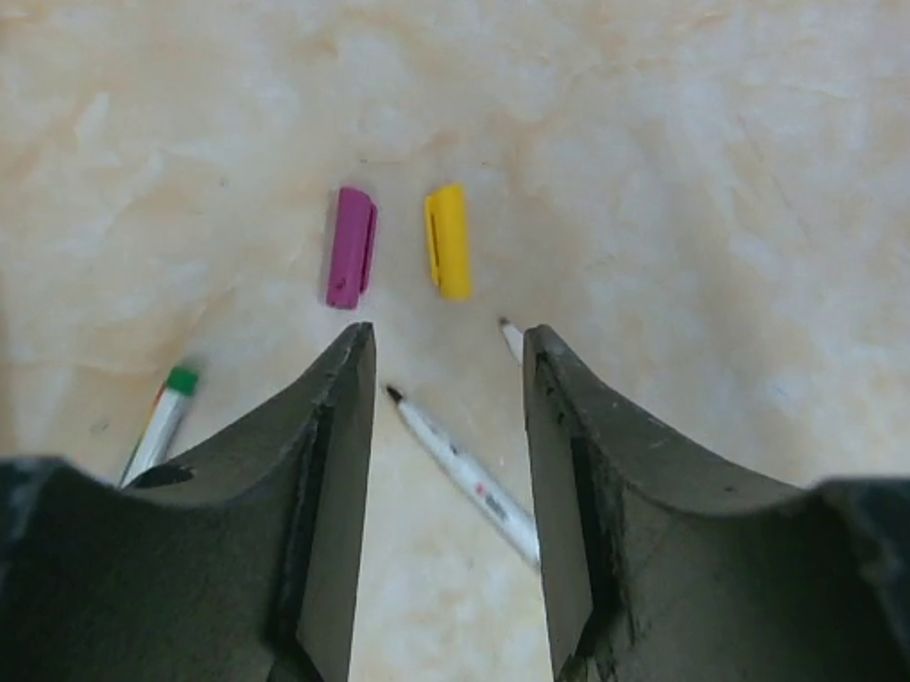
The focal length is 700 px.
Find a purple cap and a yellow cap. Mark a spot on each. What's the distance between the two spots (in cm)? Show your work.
Purple cap: at (353, 244), depth ≈ 24.3 cm
Yellow cap: at (445, 212), depth ≈ 25.4 cm
Difference in the image plane ≈ 3.4 cm
Depth difference = 25.4 - 24.3 = 1.1 cm
Distance = √(difference in the image plane² + depth difference²) = √(3.4² + 1.1²) = 3.6 cm
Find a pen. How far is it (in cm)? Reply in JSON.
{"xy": [504, 512], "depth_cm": 24.1}
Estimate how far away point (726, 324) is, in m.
0.29
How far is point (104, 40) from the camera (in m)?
0.24
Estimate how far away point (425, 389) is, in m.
0.25
